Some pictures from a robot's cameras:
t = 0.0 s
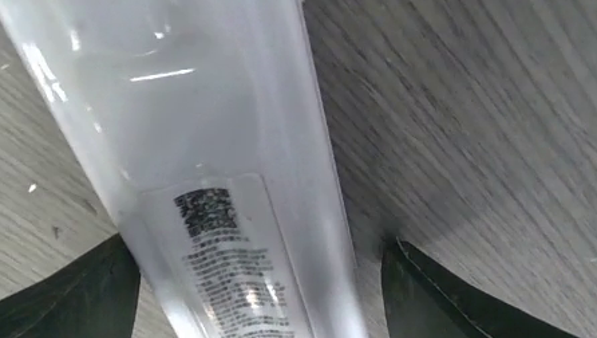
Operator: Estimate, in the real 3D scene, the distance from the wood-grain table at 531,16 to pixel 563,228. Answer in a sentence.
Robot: The estimated distance from pixel 563,228 to the wood-grain table at 531,16 is 6.1 centimeters.
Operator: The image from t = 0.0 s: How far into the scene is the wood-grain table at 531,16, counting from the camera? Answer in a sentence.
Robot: The range from the camera to the wood-grain table at 531,16 is 11.3 centimeters.
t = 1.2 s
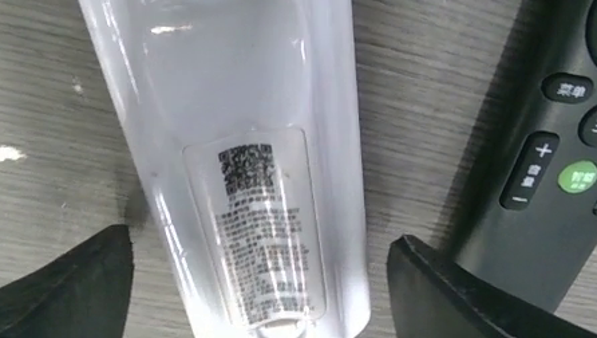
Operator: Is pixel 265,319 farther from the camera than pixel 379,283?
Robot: No
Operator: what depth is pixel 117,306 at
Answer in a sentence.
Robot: The camera is separated from pixel 117,306 by 13.4 centimeters.
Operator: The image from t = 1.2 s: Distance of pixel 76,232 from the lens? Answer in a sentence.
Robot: Pixel 76,232 appears at a camera distance of 15.1 centimeters.
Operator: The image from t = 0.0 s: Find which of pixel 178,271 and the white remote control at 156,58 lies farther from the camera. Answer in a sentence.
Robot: Ranking pixel 178,271 and the white remote control at 156,58 by depth, the farther comes out as pixel 178,271.
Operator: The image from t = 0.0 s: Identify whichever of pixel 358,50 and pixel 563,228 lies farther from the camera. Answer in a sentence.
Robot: For pixel 358,50 versus pixel 563,228, the deeper object is pixel 563,228.
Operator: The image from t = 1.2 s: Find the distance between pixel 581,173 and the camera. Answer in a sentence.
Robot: The estimated depth of pixel 581,173 from the camera is 13.9 centimeters.
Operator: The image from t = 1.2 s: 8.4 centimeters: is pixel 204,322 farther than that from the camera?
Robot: Yes
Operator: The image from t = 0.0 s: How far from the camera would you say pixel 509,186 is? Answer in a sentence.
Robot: The distance from the camera to pixel 509,186 is 13.9 centimeters.
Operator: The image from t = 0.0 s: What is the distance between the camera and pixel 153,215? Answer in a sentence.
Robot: Judging by eye, pixel 153,215 is 11.5 centimeters from the camera.
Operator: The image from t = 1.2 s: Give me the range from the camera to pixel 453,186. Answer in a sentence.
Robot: Seen from the camera, pixel 453,186 lies at a depth of 15.6 centimeters.
